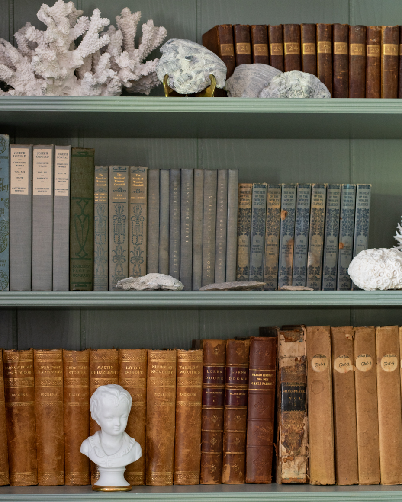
the teal cloth book at column 330, row 237 z-depth (millimeters)	1206
the dark brown leather book at column 235, row 411 z-depth (millimeters)	1126
the gray cloth book at column 42, row 218 z-depth (millimeters)	1130
point column 389, row 239 z-depth (millimeters)	1317
the worn distressed leather book at column 344, row 405 z-depth (millimeters)	1122
the white porcelain bust of a child z-depth (millimeters)	1081
point column 210, row 3 range from camera (millimeters)	1322
